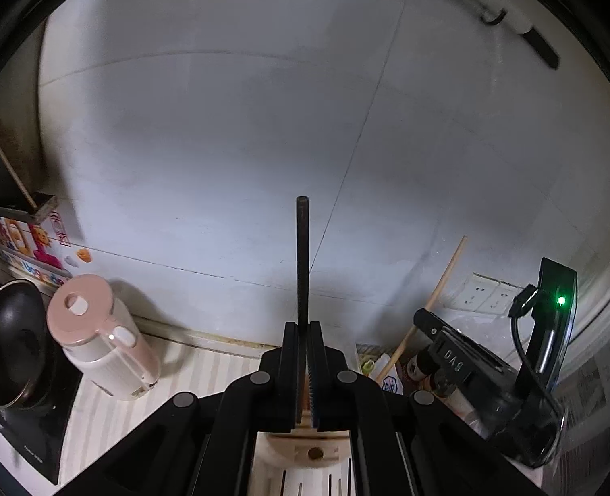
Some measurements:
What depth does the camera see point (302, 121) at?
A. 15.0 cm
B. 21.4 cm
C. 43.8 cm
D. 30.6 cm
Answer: B.
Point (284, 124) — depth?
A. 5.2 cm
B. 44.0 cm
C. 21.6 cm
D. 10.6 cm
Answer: C.
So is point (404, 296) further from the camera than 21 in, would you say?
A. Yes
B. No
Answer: B.
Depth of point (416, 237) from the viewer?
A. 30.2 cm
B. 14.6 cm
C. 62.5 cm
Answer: A.
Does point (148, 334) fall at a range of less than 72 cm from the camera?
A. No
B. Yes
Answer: B.
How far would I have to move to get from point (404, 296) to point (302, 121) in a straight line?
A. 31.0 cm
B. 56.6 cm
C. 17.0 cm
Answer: A.
